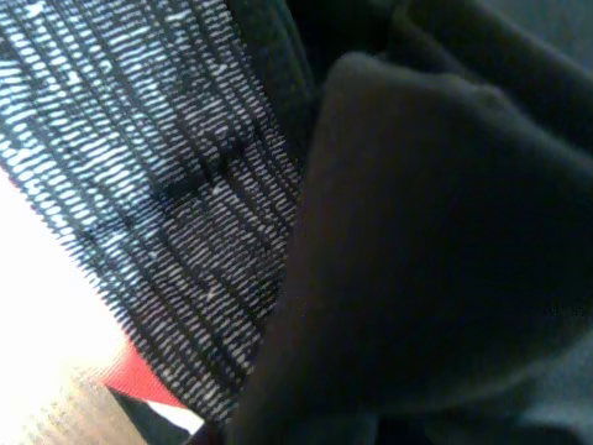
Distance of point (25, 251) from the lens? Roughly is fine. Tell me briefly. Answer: Roughly 147mm.
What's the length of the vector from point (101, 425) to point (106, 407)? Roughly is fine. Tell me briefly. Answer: Straight line: 7mm.
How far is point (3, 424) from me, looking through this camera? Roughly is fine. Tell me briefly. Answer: Estimated at 147mm.
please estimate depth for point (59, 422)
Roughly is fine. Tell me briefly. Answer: Looks like 154mm.
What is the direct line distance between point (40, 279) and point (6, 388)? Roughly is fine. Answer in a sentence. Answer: I get 40mm.
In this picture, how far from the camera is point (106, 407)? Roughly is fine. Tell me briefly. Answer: Close to 161mm.
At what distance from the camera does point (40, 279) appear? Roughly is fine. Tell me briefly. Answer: Somewhere near 149mm.
